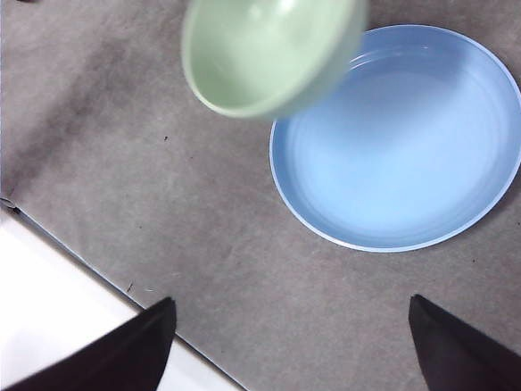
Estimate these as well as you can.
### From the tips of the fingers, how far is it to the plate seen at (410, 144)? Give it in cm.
It measures 24.9 cm.

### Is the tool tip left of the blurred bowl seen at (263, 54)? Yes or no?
no

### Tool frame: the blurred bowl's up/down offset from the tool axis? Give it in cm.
Offset is 7.4 cm up.

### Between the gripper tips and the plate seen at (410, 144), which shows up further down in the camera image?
The gripper tips are further down in the camera image.

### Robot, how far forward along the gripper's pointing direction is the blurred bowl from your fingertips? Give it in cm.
26.7 cm forward.

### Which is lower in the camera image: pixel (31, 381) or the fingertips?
In the camera image, pixel (31, 381) appears lower than the fingertips.

